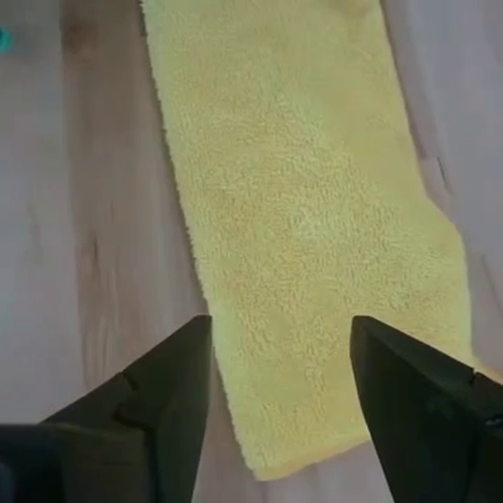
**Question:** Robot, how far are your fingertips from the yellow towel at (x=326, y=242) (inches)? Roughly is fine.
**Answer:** roughly 5 inches

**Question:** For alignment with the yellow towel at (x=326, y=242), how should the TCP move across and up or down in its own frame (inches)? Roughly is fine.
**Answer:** 1 inch right, 1 inch down

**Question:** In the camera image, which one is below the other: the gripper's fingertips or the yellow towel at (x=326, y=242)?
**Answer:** the gripper's fingertips

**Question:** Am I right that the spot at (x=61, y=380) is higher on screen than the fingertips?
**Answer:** no

